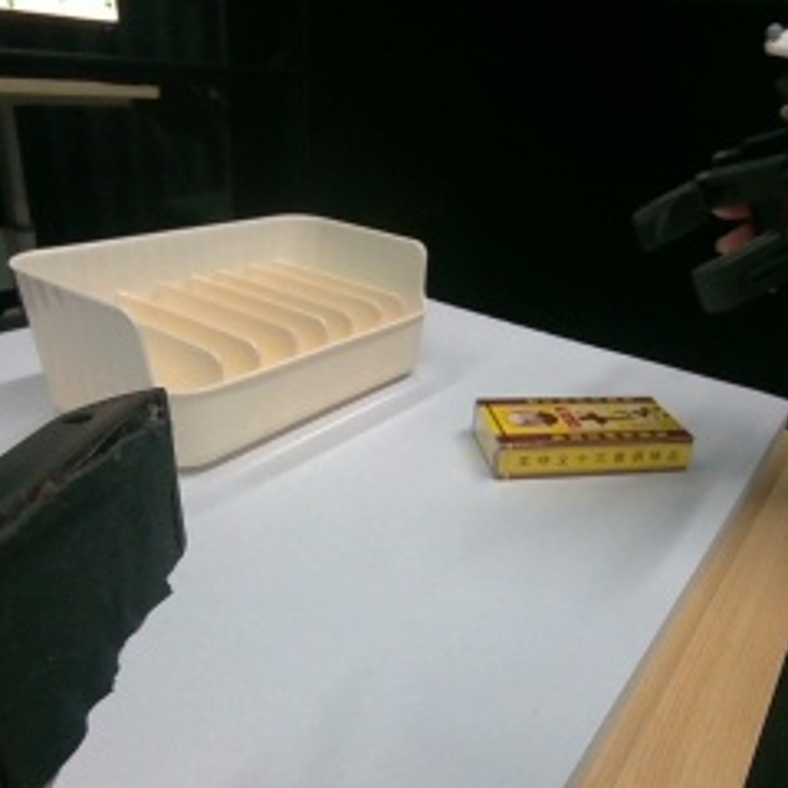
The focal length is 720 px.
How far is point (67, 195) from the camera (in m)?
2.245
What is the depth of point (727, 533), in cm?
40.1
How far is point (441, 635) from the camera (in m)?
0.289
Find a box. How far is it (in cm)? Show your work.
Position in the image: (546, 435)
Endpoints: (477, 438), (691, 438)
Size in the image = 691 - 477 = 214 px
Real size ≈ 12.7 cm
Depth = focal length · real size / size in the image = 720 · 12.7 / 214 = 42.7 cm
